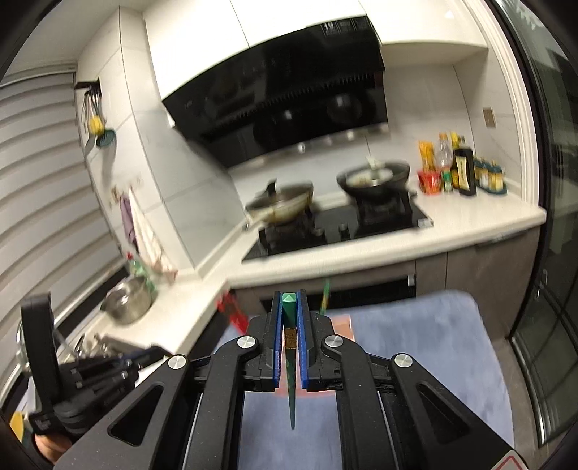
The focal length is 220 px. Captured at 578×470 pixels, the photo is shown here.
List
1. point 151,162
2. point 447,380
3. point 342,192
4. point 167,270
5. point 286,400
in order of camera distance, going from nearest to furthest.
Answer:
1. point 447,380
2. point 286,400
3. point 151,162
4. point 167,270
5. point 342,192

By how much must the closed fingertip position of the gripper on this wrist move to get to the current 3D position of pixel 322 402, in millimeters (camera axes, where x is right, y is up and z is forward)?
(61, -270, 221)

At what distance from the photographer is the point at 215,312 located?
0.72 meters

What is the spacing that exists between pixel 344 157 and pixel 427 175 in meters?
0.44

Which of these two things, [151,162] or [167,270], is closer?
[151,162]

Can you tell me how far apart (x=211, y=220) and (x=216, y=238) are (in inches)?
3.47

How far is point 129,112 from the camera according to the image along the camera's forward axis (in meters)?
0.60

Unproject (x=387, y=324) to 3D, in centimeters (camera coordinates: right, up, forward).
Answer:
(22.6, -19.0, 46.7)

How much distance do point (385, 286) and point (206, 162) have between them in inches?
39.61

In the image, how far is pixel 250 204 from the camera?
1.01m

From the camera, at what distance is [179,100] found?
2.362ft

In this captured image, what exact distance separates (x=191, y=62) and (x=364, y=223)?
100.1 centimetres

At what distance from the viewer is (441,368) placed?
0.31m

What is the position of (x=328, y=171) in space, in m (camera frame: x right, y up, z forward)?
(0.204, 0.380, 1.146)

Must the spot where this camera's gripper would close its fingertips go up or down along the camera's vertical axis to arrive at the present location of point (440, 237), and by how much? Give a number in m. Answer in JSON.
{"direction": "up", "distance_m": 0.053}

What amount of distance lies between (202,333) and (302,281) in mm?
385

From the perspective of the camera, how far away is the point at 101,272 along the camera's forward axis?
804mm

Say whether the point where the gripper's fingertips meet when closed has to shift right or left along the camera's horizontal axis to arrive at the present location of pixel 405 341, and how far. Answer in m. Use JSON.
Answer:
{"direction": "right", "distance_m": 0.245}

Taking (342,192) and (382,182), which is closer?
(382,182)

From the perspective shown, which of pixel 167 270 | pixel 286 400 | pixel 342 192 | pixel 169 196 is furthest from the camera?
pixel 342 192

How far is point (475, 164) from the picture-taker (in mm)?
764

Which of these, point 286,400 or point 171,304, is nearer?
point 286,400

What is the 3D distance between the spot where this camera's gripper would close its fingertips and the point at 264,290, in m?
0.72

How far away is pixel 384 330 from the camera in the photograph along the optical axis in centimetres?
45.2

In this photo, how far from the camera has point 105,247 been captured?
854mm

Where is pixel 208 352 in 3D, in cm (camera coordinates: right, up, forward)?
(-26.8, -35.9, 64.0)

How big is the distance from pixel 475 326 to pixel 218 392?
0.54m
